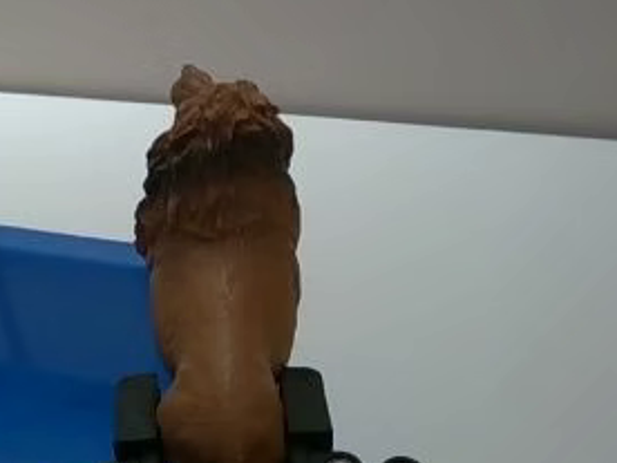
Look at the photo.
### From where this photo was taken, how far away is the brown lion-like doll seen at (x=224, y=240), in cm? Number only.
16.9

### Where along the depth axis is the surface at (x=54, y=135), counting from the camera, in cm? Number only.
57.6

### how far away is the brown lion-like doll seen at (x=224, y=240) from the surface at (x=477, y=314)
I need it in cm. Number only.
26.4

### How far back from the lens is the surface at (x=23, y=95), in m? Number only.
0.629

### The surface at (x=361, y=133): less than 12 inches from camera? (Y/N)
N.

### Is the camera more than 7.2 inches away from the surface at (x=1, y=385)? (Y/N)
Y.

